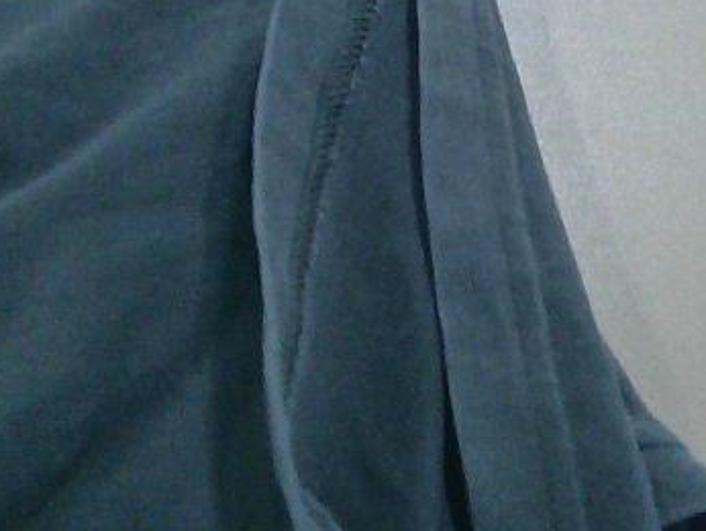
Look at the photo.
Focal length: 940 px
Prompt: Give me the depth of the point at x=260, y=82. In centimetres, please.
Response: 19.8 cm

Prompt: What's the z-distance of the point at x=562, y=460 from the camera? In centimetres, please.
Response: 17.7 cm

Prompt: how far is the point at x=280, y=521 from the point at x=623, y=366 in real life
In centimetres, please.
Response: 7.9 cm

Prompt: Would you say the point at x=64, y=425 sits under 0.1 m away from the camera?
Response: No

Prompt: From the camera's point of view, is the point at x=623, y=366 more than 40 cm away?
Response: No

